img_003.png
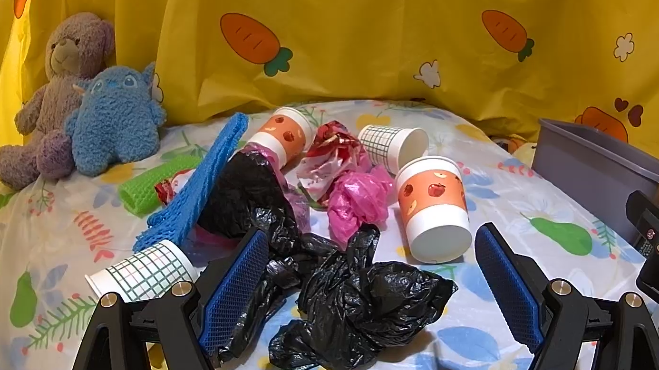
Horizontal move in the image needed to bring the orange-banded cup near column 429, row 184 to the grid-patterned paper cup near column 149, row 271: left.
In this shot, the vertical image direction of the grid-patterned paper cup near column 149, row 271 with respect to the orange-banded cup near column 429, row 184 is down.
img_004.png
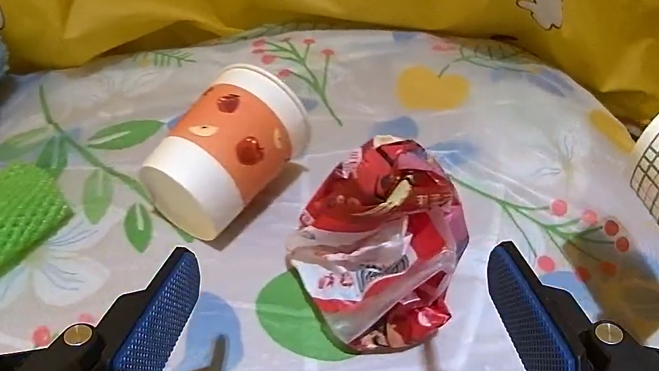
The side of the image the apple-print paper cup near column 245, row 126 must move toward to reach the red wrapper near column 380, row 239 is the right.
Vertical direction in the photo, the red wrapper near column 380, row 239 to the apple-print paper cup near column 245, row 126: up.
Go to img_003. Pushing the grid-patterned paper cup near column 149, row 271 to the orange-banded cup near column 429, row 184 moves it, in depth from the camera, farther
